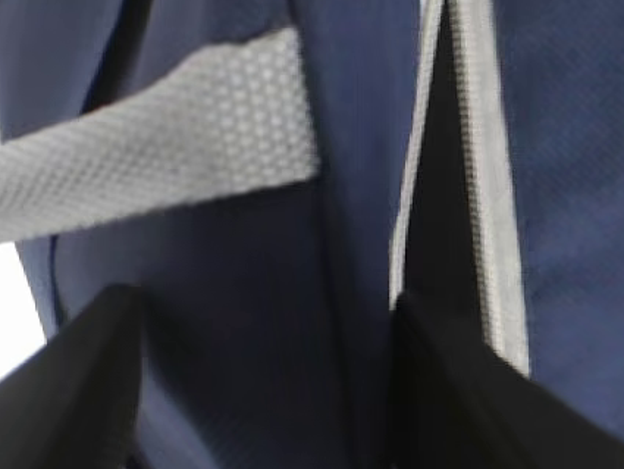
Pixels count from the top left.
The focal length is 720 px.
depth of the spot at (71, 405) Roughly 8.7 centimeters
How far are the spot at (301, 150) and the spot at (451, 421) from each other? Roughly 4.1 centimeters
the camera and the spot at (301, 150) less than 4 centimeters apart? No
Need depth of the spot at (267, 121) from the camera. Roughly 9.7 centimeters
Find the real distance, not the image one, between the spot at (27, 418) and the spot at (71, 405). Roughly 0.6 centimeters
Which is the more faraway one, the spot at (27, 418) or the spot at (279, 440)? The spot at (279, 440)
